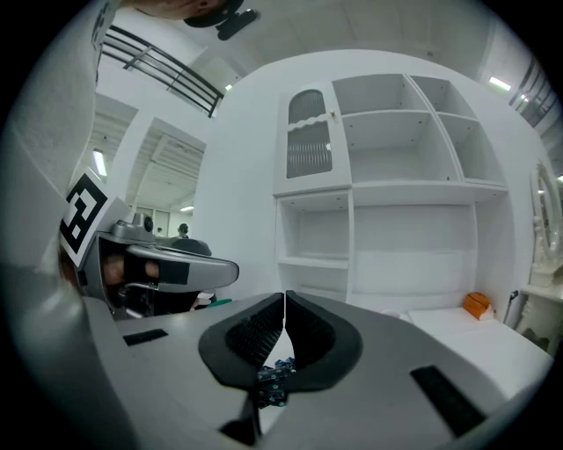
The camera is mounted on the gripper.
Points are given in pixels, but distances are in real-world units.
| measured distance point x=342, y=322 to point x=371, y=244 | 68 centimetres |
| estimated depth of point x=333, y=264 | 43 centimetres |
| Euclidean point x=259, y=312–point x=360, y=184 | 49 centimetres |
| point x=371, y=244 depth beyond point x=342, y=322 | 53 centimetres |
| measured depth of point x=274, y=301 | 10 centimetres |
| point x=259, y=312 depth (from camera) | 8 centimetres |
| point x=294, y=134 range from camera | 56 centimetres |
